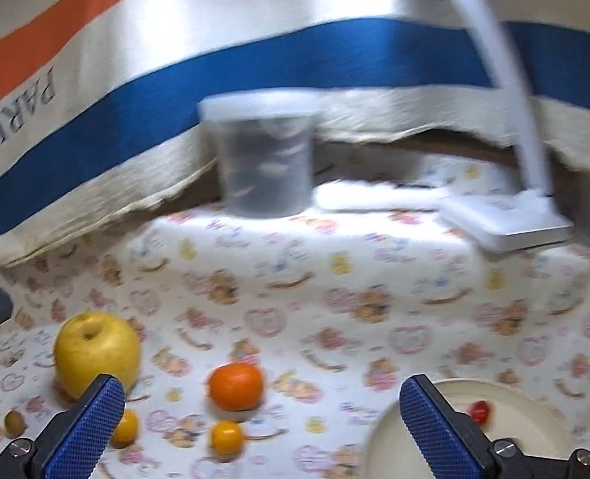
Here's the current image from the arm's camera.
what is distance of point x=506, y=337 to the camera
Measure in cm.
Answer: 25.2cm
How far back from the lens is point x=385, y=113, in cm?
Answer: 26.0cm
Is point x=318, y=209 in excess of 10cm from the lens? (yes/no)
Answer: Yes
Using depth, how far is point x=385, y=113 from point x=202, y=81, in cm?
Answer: 16.3cm
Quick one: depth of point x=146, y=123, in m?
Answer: 0.248m
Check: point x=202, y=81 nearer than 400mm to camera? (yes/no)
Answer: Yes
